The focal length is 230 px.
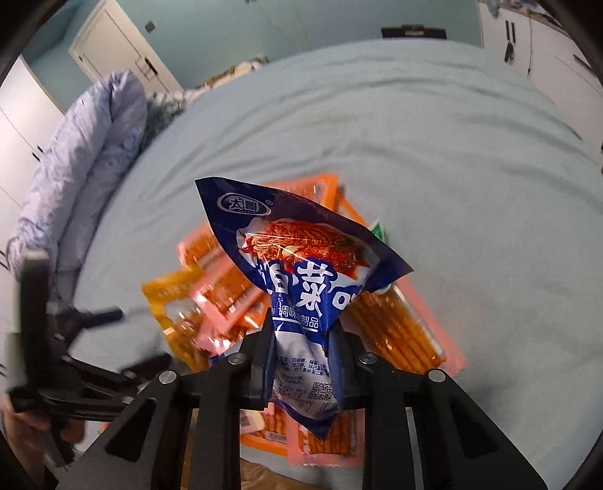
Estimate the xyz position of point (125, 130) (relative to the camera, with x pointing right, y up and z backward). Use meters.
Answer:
(-0.653, 0.473, -0.603)

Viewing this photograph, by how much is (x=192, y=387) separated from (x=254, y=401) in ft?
0.076

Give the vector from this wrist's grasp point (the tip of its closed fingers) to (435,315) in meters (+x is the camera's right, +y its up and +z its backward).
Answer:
(0.114, -0.013, -0.050)

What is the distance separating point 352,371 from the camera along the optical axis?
77mm

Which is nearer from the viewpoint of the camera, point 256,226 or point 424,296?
point 256,226

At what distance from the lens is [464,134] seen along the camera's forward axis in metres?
0.258

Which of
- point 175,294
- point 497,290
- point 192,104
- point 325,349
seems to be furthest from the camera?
point 192,104

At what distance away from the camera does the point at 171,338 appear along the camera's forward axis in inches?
8.93

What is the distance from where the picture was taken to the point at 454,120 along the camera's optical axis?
280 mm

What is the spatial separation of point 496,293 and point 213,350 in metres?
0.276

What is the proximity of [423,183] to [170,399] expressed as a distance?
0.996 feet

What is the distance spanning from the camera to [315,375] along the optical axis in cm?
9.6

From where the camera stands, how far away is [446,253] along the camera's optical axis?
20.0cm

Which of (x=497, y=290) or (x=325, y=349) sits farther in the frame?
(x=497, y=290)

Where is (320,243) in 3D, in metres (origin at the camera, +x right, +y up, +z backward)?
(0.009, 0.007, -0.117)

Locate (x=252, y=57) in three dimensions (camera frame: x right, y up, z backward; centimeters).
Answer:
(-35.4, 142.5, -122.1)

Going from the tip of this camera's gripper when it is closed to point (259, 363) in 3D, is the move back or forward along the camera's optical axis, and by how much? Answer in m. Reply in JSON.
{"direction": "back", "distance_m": 0.050}

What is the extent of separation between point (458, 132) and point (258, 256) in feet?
1.159

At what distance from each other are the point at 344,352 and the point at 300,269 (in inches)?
1.78

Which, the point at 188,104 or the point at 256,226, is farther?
the point at 188,104

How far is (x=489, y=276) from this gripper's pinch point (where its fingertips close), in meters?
0.177

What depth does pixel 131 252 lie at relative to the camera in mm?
402

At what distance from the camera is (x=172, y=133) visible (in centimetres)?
66.2

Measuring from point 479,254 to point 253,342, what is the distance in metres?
0.214

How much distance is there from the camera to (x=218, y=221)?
119mm

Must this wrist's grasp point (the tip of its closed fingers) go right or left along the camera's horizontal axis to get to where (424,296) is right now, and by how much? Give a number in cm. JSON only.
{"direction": "right", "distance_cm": 10.9}

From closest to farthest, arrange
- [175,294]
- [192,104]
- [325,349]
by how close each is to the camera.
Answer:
[325,349]
[175,294]
[192,104]
